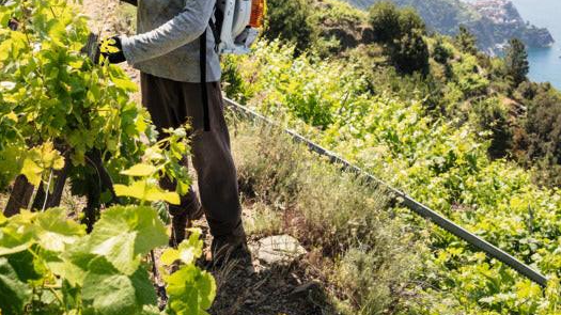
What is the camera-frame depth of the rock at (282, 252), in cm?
368.0
